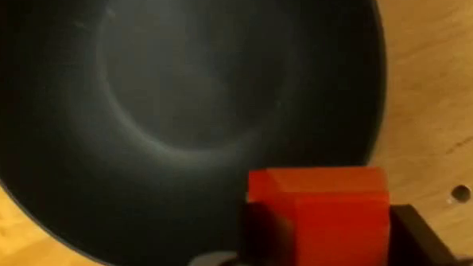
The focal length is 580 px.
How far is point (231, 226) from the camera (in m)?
0.274
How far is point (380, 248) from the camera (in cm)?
14.2
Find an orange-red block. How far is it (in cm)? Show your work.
Position in the image: (342, 261)
Opposite edges: (252, 253), (388, 253)
Apparent size = 388 - 252 = 136 px
Physical size ≈ 3.3 cm
Distance = focal length · physical size / apparent size = 580 · 3.3 / 136 = 14.1 cm
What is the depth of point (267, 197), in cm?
15.2
